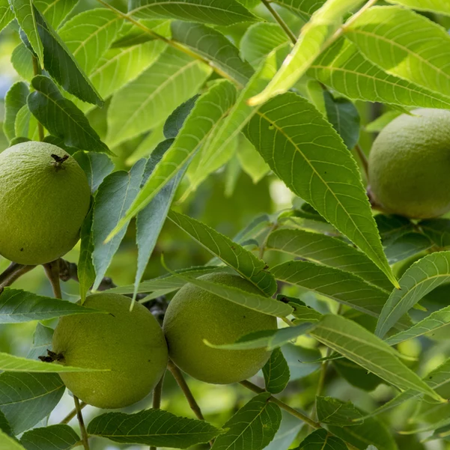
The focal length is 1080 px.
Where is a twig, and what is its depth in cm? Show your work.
Location: (186, 389)
Endpoints: (169, 361), (202, 419)
Apparent span = sqrt((202 - 169)^2 + (419 - 361)^2) = 67 px
True span ≈ 3.0 cm
Distance from the camera = focal length * true span / apparent span = 1080 * 3.0 / 67 = 48.4 cm
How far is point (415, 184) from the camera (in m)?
0.53
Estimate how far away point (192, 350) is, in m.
0.46
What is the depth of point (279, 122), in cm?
42.4
